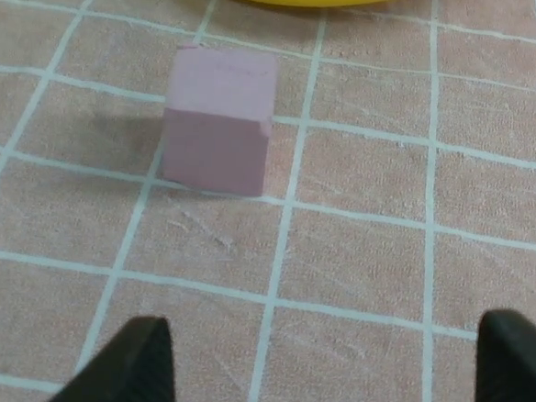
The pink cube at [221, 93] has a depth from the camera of 265 millimeters.
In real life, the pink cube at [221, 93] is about 47 millimeters long.
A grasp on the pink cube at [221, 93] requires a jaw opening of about 34 millimeters.
